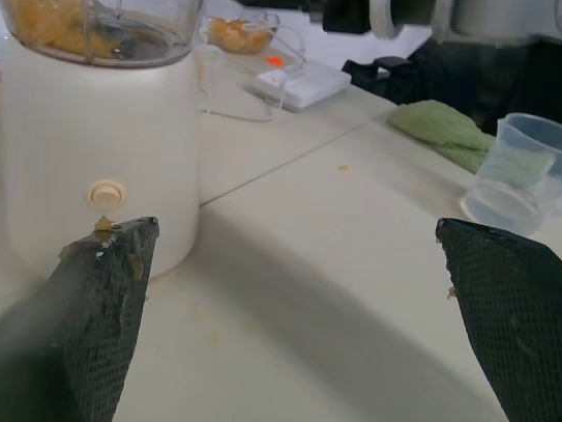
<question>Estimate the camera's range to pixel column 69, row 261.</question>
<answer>Pixel column 69, row 261 has a depth from the camera of 6.8cm.</answer>
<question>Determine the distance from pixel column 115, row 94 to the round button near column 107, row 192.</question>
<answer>Going straight from pixel column 115, row 94 to the round button near column 107, row 192 covers 6.0cm.</answer>
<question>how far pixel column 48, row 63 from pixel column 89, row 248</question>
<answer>A string stretched from pixel column 48, row 63 to pixel column 89, row 248 would measure 18.8cm.</answer>
